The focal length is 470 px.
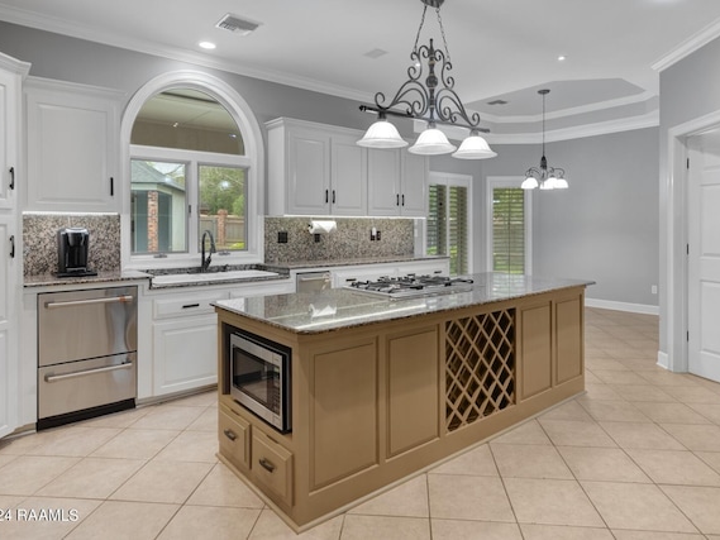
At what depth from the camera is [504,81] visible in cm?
500

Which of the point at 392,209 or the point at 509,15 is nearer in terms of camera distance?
the point at 509,15

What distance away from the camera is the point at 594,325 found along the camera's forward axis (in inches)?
244

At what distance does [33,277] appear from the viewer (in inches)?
133

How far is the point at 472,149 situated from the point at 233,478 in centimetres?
238

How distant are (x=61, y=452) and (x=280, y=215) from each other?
8.71 feet

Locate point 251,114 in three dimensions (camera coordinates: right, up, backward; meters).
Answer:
(-1.06, 1.53, -4.68)

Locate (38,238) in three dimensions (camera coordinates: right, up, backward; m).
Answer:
(-2.40, 0.24, -3.60)

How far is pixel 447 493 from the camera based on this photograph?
2335 mm

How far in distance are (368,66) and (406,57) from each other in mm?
405

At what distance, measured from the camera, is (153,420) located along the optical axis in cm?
331

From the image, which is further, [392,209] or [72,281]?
[392,209]

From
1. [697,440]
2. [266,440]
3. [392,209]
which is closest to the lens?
[266,440]

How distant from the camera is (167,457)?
2765mm

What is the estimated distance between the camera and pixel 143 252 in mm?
4160

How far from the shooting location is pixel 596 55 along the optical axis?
4285mm

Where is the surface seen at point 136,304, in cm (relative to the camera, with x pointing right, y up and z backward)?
(-160, -24, -344)

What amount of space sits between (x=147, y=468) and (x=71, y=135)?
236 cm

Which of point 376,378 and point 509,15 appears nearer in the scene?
point 376,378

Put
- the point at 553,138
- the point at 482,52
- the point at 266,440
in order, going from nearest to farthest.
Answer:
the point at 266,440 < the point at 482,52 < the point at 553,138

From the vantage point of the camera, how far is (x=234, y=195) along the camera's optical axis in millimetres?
4718

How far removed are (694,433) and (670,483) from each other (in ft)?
2.71

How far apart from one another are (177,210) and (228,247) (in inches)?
23.0
